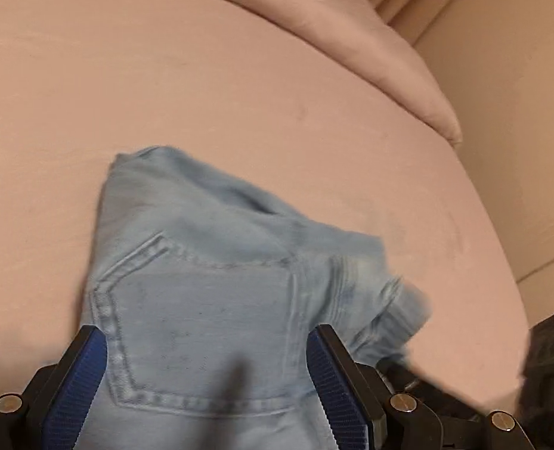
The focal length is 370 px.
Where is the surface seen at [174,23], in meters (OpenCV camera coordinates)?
(-0.118, -0.254, 0.397)

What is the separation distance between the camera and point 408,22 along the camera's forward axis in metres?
1.367

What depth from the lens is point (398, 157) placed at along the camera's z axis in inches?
22.92

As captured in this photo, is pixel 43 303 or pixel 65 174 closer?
pixel 43 303

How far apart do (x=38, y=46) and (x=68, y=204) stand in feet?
0.563

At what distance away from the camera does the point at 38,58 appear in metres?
0.234

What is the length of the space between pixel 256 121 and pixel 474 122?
1146 millimetres

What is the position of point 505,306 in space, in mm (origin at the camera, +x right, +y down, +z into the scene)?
(446, 147, 596)

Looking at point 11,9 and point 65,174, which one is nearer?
point 65,174

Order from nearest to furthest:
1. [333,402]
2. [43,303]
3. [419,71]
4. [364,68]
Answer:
[333,402], [43,303], [364,68], [419,71]

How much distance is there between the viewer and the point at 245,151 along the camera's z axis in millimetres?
331

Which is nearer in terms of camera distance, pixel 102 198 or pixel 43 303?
pixel 43 303

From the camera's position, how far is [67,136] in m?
0.216

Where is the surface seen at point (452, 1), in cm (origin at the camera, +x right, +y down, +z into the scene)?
(80.9, -95.4, 125.6)

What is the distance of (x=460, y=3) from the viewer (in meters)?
1.225

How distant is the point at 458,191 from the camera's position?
2.362ft

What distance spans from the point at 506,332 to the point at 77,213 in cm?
66.4

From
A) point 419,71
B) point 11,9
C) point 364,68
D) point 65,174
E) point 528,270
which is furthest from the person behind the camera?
point 528,270

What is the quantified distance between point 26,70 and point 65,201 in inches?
5.22

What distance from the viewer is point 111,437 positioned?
0.129 meters

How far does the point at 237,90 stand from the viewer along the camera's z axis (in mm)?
385

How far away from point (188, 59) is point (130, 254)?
27.3 centimetres

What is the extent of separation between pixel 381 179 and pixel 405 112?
1.317 feet
